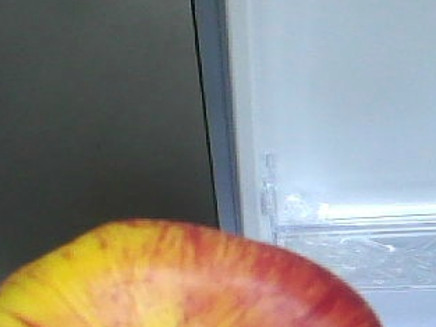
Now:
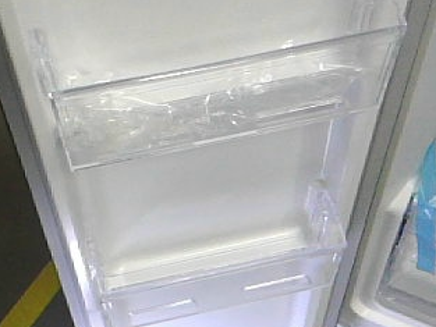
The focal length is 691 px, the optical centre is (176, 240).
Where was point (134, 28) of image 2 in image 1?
[365, 159]
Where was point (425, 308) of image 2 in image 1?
out of view
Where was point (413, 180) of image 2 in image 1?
out of view
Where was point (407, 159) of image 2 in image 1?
out of view
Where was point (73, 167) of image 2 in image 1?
hidden
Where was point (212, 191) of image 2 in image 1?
[413, 315]
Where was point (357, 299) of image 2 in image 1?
out of view
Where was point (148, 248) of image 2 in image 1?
out of view
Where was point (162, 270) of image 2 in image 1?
out of view
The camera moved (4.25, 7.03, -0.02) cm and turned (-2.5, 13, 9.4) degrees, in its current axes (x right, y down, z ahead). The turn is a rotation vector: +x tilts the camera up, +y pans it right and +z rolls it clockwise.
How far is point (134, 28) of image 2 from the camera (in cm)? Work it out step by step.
Same point in image 1: (365, 159)
Lens distortion: small
With the camera's turn undone = (365, 159) rotated by (2.5, -13, -9.4) degrees = (187, 115)
Disparity in y = 115 − 28 = 87 px
Pixels from centre = 115 − 240 = -125 px
Depth = (focal length × move down − pixels from centre × move ahead) ÷ disparity = (691 × 7.03 − (-125) × (-0.02)) ÷ 87 = (4857.73 − 2.5) ÷ 87 = 4855.23 ÷ 87 = 55.8 cm
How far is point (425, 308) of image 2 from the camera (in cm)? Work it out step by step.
Same point in image 1: out of view, so can't triangulate
Estimated depth ≈ 108.7 cm
